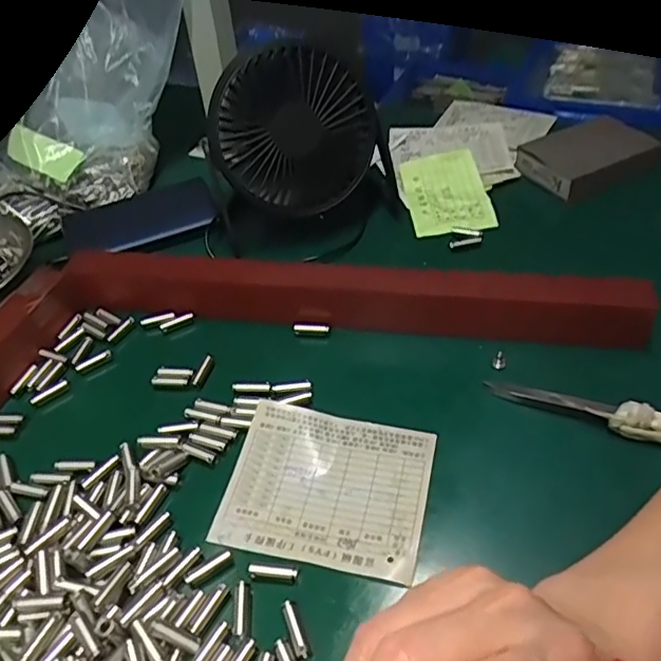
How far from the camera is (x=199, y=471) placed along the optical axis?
1.128ft

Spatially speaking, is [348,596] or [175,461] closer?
[348,596]

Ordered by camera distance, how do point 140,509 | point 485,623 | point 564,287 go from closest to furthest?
point 485,623 < point 140,509 < point 564,287

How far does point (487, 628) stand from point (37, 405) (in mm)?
326

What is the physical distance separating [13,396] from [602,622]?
0.36 m

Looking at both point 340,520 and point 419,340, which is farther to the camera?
point 419,340

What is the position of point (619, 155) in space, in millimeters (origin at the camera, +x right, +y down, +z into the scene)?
(240, -145, 493)

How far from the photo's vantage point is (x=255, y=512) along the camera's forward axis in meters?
0.32

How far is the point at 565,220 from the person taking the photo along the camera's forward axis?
0.50 metres

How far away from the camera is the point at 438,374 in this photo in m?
0.39

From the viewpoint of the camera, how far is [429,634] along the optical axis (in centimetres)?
16.9

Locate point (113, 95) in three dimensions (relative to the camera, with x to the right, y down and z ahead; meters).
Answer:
(-0.200, -0.217, 0.547)

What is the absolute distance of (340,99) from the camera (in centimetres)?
43.7

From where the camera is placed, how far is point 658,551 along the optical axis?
0.780ft

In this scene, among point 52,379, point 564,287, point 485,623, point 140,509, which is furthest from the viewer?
point 52,379

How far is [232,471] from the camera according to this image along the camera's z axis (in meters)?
0.34

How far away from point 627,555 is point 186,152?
48.7cm

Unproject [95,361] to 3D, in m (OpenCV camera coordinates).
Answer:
(-0.161, 0.021, 0.408)

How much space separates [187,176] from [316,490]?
363 mm

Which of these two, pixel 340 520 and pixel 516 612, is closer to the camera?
pixel 516 612

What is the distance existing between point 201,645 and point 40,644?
0.07 m

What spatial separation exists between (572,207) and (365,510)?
308 mm

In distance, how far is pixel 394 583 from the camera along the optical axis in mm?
287
